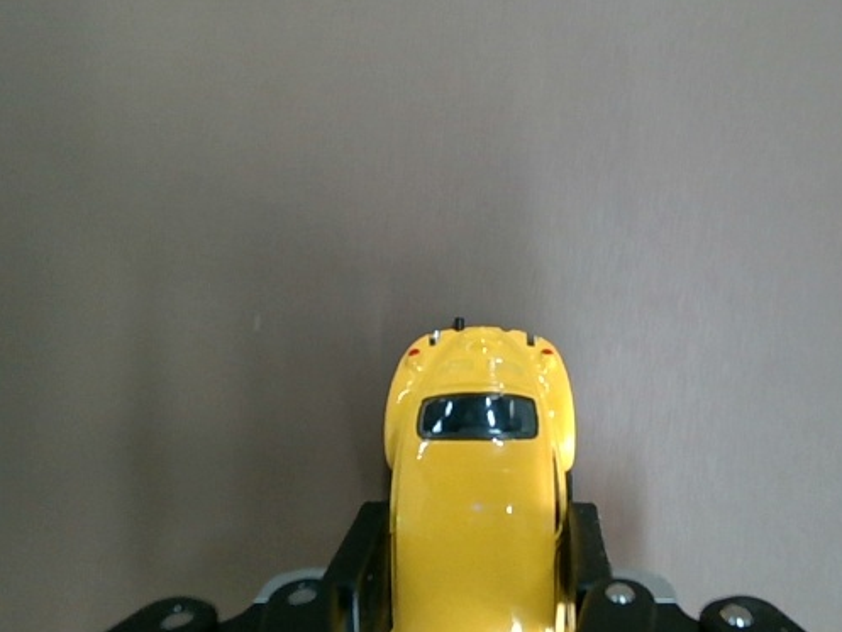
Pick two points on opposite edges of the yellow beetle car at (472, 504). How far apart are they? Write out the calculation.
True size ≈ 3.7 cm
Opposite edges: (392, 503), (567, 506)
Size in pixels = √((567 − 392)² + (506 − 503)²) = 175 px
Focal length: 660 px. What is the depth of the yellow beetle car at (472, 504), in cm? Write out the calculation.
Depth = focal length × true size ÷ size in pixels = 660 × 3.7 ÷ 175 = 14.0 cm
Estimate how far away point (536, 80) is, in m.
0.18
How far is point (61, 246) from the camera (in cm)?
17.6
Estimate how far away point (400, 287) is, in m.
0.18
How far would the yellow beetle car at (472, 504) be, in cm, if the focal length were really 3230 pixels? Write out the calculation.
Depth = focal length × true size ÷ size in pixels = 3230 × 3.7 ÷ 175 = 68.3 cm
